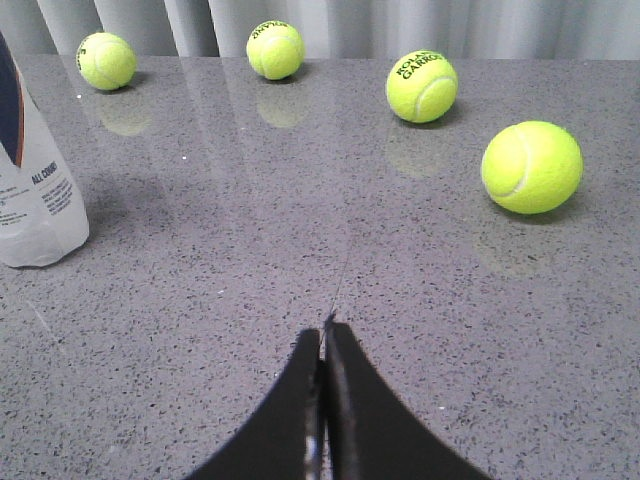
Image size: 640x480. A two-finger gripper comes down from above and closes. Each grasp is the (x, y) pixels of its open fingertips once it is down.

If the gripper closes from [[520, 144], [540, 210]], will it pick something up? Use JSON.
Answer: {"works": true}

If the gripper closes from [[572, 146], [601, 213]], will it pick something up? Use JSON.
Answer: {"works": false, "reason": "slips"}

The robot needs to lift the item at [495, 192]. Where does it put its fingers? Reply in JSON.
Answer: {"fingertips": [[465, 166], [601, 178]]}

